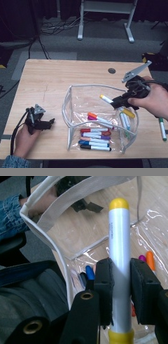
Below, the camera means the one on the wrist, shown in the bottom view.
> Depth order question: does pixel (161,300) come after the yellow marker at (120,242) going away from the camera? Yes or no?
no
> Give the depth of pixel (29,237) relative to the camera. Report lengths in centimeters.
roughly 131.3 cm
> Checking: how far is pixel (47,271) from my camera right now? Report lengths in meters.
roughly 0.502 m
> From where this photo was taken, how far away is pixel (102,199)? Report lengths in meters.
roughly 0.422 m
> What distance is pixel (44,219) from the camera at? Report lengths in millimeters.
roughly 238 mm
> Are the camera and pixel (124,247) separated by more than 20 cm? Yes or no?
no
